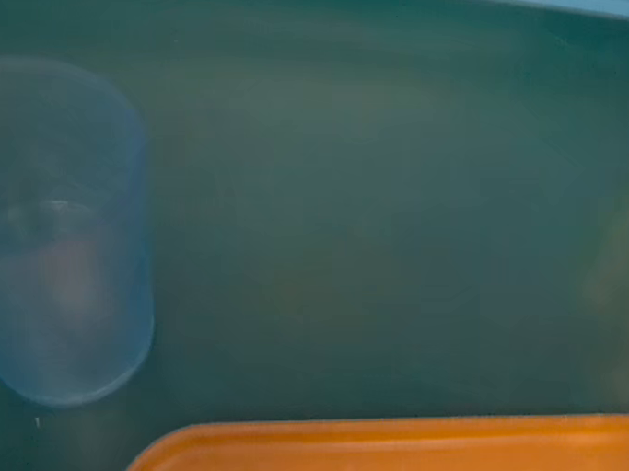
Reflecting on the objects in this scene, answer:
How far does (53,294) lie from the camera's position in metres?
0.248

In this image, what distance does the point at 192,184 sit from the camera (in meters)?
0.411

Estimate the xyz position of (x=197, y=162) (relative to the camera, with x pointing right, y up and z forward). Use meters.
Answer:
(-0.065, 0.043, 0.419)

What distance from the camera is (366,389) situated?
35.1 cm

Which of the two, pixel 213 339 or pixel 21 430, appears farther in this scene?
pixel 213 339

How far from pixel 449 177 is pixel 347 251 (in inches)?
3.76

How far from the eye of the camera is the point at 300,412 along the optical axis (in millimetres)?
343

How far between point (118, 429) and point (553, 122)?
0.354 m

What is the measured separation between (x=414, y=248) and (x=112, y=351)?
176 millimetres

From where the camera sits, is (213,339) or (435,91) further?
(435,91)

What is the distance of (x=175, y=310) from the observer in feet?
1.209

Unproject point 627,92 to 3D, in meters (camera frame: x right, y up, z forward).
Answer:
(0.284, 0.120, 0.508)

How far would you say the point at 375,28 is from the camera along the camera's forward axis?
50.8 centimetres

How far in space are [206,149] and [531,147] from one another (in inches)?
9.18

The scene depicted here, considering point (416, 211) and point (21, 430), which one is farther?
point (416, 211)

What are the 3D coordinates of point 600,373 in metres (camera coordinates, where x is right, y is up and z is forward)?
(0.180, -0.084, 0.365)

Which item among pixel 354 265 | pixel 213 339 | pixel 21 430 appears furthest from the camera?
pixel 354 265

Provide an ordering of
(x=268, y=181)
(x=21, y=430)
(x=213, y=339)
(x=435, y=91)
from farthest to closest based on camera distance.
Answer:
(x=435, y=91) > (x=268, y=181) > (x=213, y=339) > (x=21, y=430)

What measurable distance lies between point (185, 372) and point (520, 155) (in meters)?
0.266

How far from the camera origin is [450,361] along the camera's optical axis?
0.363 meters

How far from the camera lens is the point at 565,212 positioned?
42.8 cm

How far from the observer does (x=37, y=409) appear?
0.339 meters

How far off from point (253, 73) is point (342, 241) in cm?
14.3
